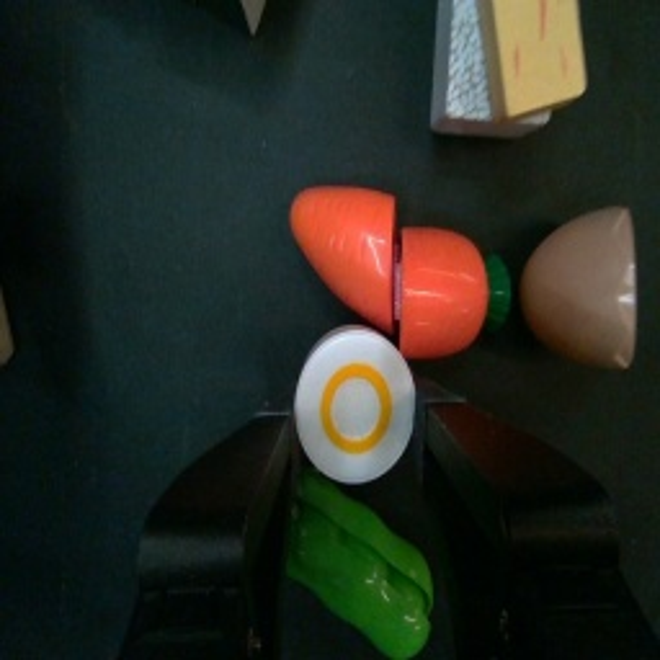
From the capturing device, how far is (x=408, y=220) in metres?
0.17

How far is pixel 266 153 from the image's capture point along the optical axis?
0.529 feet

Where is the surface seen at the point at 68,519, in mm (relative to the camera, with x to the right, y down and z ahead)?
(-119, 63, 181)

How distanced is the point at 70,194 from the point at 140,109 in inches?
1.52

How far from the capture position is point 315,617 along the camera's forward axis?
0.19 meters

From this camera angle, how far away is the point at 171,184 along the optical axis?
162 millimetres

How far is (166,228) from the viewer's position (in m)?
0.16

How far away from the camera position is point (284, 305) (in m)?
0.17

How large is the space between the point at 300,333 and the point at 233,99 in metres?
0.07

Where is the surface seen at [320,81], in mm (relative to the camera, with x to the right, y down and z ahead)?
(-4, -74, 158)

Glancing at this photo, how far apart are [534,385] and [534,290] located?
4.2cm

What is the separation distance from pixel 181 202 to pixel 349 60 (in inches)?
3.10

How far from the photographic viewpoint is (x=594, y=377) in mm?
180

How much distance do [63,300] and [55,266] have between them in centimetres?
1.1

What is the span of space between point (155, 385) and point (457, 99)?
14.7cm

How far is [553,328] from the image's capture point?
148mm

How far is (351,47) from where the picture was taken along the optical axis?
15.6 cm

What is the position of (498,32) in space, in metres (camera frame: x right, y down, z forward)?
(0.054, -0.073, 0.129)
